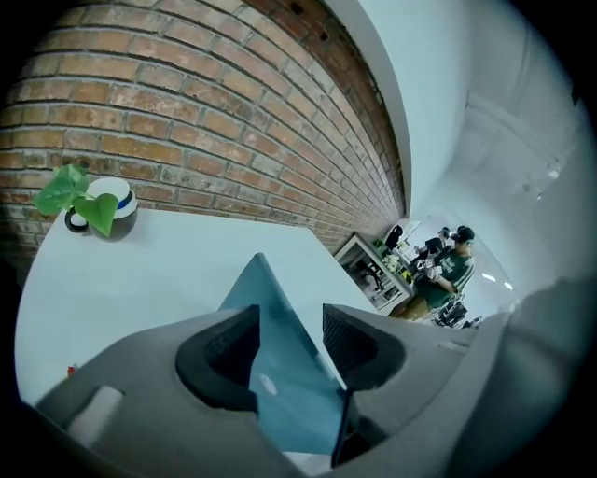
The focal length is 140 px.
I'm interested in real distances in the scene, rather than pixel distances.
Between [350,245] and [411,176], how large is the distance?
2.822 feet

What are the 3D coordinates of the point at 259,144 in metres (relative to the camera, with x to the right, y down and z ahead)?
(-0.110, -0.285, 0.383)

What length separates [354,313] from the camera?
8.6 centimetres

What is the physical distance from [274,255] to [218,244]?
147 mm

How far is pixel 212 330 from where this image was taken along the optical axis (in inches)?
2.51

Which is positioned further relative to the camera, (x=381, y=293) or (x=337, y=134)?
(x=381, y=293)

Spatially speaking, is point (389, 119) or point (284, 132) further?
point (389, 119)

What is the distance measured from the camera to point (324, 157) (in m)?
0.546

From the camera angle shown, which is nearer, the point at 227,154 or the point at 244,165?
the point at 227,154

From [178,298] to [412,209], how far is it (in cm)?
278.9

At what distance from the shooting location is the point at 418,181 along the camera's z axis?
43.32 inches

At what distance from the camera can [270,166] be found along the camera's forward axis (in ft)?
1.502

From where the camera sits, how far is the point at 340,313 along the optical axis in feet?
0.298

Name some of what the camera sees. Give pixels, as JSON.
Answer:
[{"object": "notebook", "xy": [280, 373]}]

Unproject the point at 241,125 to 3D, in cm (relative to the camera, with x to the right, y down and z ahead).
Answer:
(-15.0, -30.7, 31.7)

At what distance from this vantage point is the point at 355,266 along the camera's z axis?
2693mm

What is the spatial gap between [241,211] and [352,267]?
8.255ft

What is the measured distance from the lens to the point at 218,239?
0.305 m
